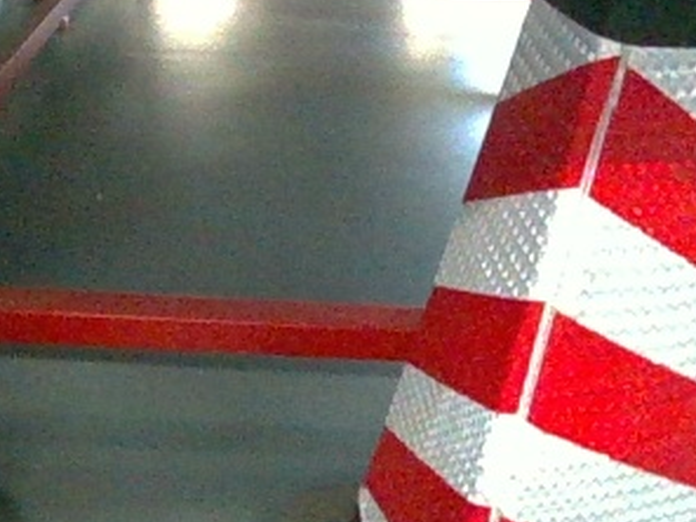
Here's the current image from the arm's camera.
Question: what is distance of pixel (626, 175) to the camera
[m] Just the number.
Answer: 0.475

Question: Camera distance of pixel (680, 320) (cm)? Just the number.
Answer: 51.6

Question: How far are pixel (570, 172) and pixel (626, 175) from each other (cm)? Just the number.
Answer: 2.7

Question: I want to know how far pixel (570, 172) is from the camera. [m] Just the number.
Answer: 0.479

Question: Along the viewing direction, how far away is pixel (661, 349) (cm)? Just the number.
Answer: 52.1

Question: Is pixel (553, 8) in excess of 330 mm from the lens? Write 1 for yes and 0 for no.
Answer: 1

